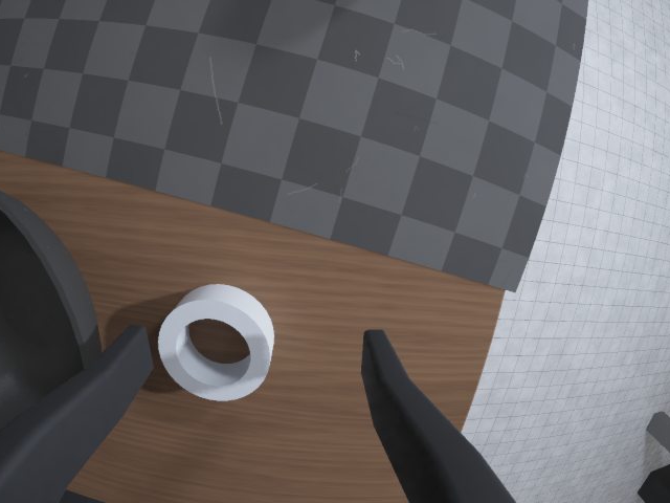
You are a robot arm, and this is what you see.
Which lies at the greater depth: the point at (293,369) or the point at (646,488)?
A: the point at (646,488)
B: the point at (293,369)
A
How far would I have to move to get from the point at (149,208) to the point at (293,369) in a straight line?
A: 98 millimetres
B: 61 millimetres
A
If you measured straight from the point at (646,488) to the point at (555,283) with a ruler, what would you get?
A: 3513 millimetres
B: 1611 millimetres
B
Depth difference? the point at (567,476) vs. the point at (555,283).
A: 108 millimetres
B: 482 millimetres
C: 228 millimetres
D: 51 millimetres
C
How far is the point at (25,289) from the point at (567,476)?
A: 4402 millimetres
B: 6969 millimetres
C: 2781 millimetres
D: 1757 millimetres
D
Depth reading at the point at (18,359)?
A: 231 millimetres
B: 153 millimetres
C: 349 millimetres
B
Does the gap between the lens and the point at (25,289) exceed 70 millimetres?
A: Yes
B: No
A
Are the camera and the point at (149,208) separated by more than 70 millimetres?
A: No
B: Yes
B
